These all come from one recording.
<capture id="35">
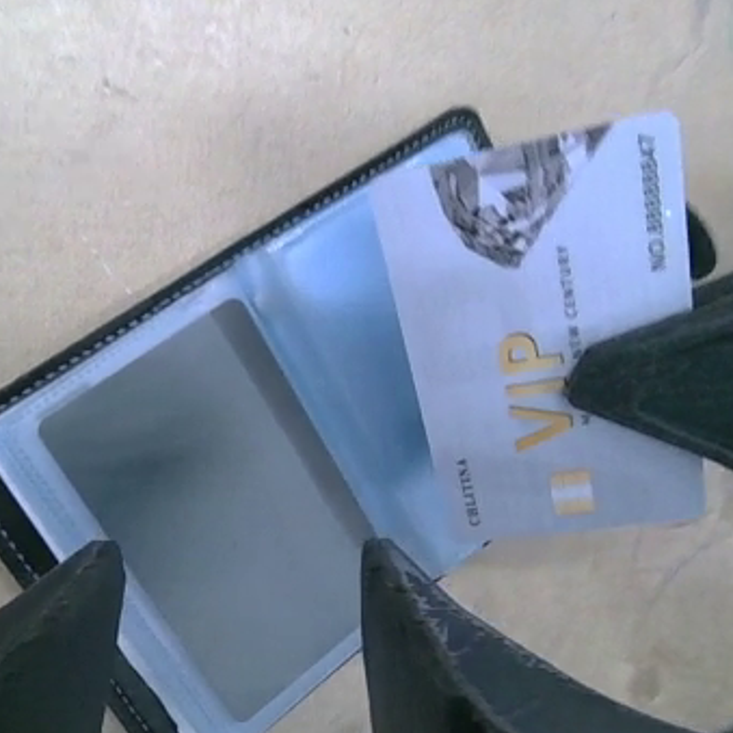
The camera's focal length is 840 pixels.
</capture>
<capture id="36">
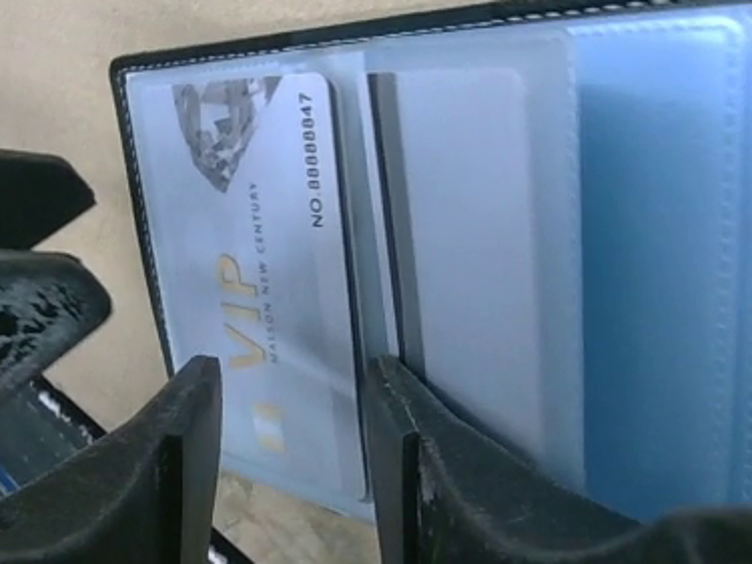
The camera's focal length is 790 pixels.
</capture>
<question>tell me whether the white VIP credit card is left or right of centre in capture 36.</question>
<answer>Left.</answer>
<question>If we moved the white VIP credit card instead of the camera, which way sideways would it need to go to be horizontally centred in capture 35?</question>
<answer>Left.</answer>
